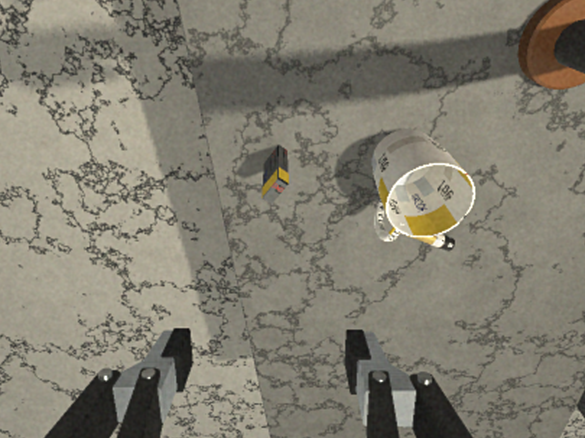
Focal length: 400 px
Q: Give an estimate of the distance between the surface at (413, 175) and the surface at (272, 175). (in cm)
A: 18.0 centimeters
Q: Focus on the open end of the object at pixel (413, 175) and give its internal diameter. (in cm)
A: 8.1 centimeters
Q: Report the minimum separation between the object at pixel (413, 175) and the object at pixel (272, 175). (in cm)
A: 9.4 centimeters
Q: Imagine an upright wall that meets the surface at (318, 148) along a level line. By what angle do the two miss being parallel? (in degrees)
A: 90 deg
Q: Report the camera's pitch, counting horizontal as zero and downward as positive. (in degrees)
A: 56 deg
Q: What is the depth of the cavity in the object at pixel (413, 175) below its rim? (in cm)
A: 9.6 centimeters
